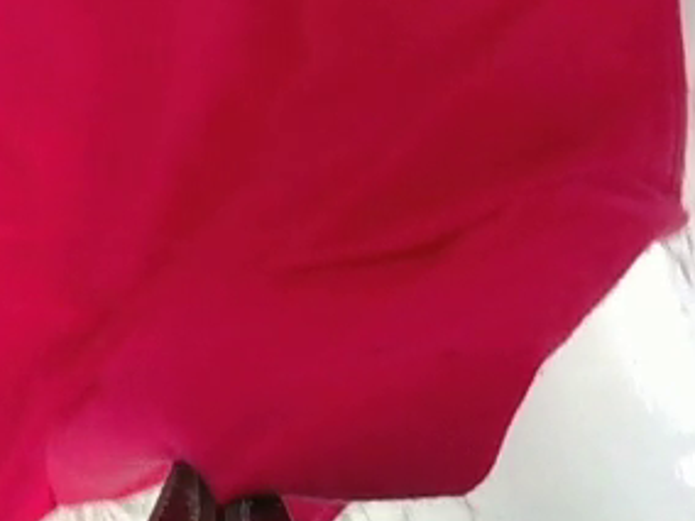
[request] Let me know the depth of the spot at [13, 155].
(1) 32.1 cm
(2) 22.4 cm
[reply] 1
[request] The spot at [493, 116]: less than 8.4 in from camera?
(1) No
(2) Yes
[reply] 1
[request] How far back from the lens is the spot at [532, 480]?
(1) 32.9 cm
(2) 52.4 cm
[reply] 1
